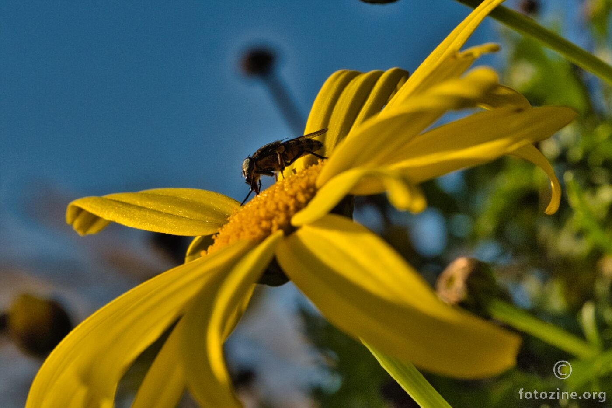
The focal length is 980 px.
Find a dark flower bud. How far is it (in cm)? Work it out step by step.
Position in the image: (36, 324)
Opposite edges: (8, 312), (65, 336)
Span in the image = sqrt((65 - 8)^2 + (336 - 312)^2) = 62 px
Real span: about 1.2 cm
Depth = focal length * real span / span in the image = 980 * 1.2 / 62 = 19.0 cm
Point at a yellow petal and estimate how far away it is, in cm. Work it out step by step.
Position in the image: (390, 301)
Opposite edges: (287, 239), (502, 371)
Span in the image = sqrt((502 - 287)^2 + (371 - 239)^2) = 252 px
Real span: about 2.1 cm
Depth = focal length * real span / span in the image = 980 * 2.1 / 252 = 8.2 cm
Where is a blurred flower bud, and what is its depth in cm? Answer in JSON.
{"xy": [466, 283], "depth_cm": 14.7}
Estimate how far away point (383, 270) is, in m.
0.084
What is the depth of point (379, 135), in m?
0.093
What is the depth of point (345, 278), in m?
0.087
